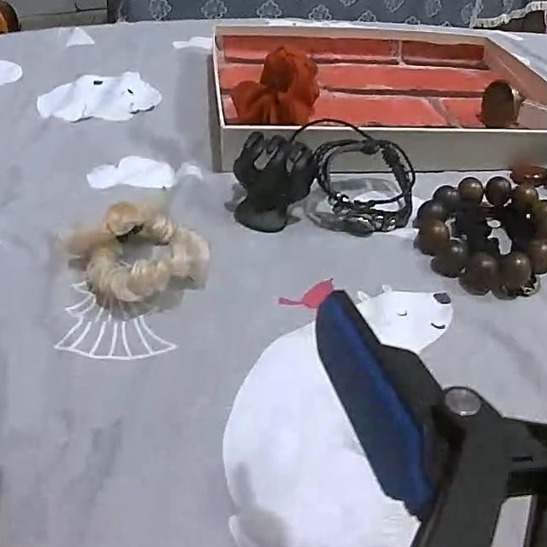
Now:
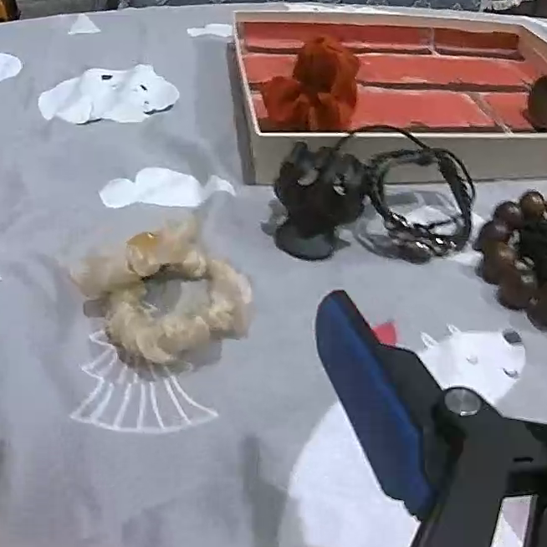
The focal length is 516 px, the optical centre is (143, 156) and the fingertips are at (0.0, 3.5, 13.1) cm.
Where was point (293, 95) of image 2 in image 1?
[257, 97]
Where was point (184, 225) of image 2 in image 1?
[156, 199]
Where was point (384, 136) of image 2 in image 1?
[332, 129]
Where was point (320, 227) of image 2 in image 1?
[274, 204]
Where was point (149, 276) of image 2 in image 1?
[124, 235]
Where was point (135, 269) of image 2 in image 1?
[111, 229]
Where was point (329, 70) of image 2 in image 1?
[287, 73]
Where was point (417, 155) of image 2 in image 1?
[362, 144]
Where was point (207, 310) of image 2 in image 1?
[169, 259]
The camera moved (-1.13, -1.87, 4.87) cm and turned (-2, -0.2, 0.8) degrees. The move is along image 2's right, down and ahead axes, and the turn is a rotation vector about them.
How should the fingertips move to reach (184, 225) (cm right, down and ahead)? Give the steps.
Match in image 1: (156, 199)
Lens distortion: small
Without the rotation = (156, 199) rotated by (2, 0.2, -0.8) degrees = (158, 181)
Shift in y = 181 − 225 = -44 px
Pixels from centre = 181 − 156 = 25 px
Depth = (focal length × move down − pixels from centre × move ahead) ÷ shift = (516 × (-1.87) − 25 × 4.87) ÷ (-44) = (-964.92 − 121.75) ÷ (-44) = -1086.67 ÷ (-44) = 24.7 cm
Right of the camera = (x − centre x) × depth ÷ focal length = (184 − 143) × 24.7 ÷ 516 = 2.0 cm
Down from the camera = (y − centre y) × depth ÷ focal length = (225 − 156) × 24.7 ÷ 516 = 3.3 cm
From the fingertips = (right, down, depth) − fingertips = (2.0, 3.3, 24.7) − (0.0, 3.5, 13.1) = (2.0, -0.2, 11.6) cm
Would closing now pinch that exact spot? no
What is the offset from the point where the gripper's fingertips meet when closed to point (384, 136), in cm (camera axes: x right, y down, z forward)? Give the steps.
Match in image 1: (332, 129)
Lens distortion: too large to triangulate
Depth ≈ 26.9 cm
Right of the camera ≈ 13.6 cm
Down from the camera ≈ -1.1 cm
From the fingertips = (right, down, depth) − fingertips = (13.6, -1.1, 26.9) − (0.0, 3.5, 13.1) = (13.6, -4.6, 13.8) cm
Would closing now pinch that exact spot? no
